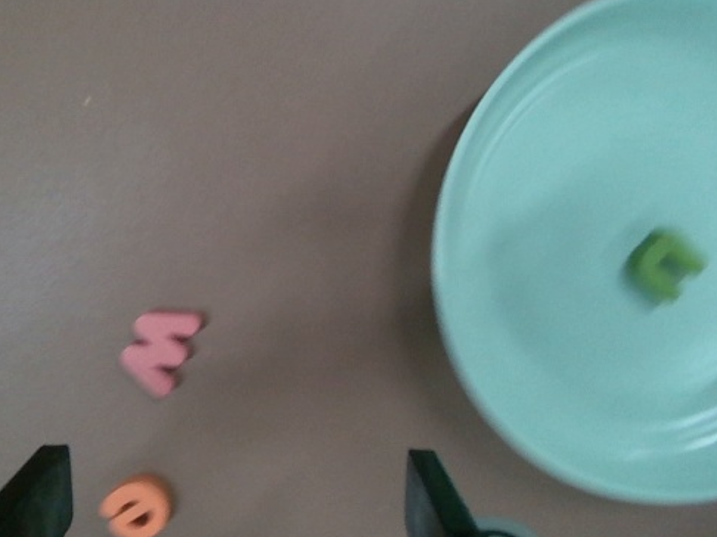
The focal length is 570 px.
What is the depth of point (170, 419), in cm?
24.0
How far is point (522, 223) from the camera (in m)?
0.23
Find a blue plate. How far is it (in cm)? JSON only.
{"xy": [607, 140], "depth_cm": 22.9}
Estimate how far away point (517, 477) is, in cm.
24.5
